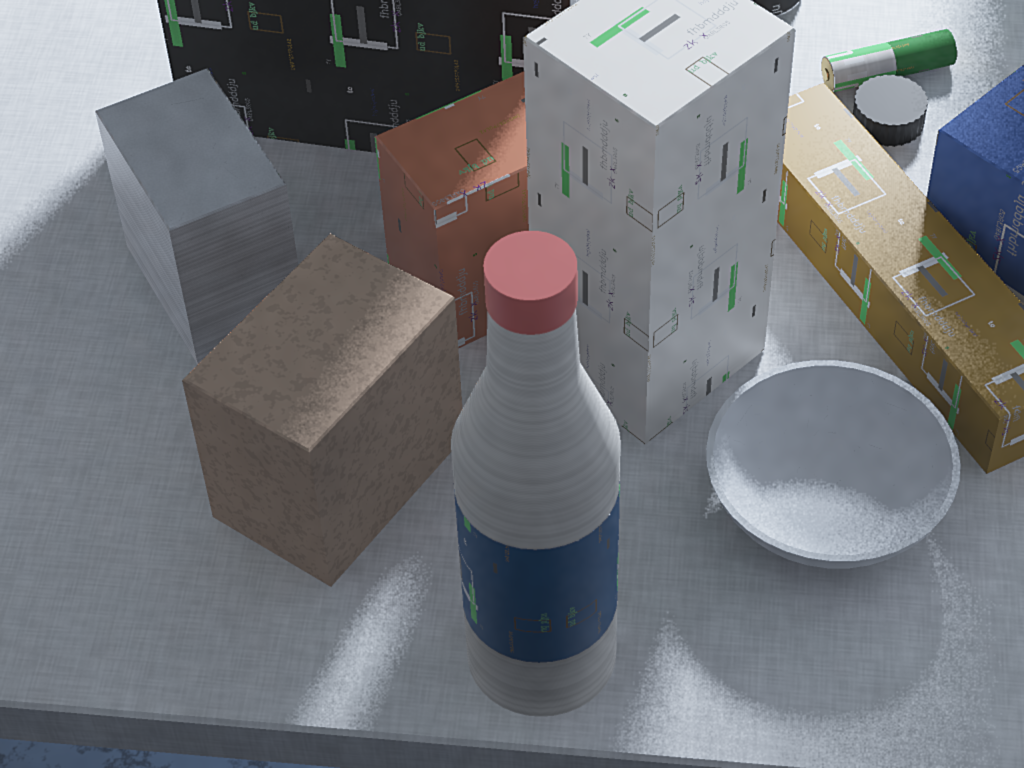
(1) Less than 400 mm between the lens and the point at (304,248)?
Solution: No
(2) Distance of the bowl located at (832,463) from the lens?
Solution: 932 mm
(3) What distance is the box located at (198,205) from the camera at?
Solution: 919 mm
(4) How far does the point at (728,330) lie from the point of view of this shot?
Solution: 939 mm
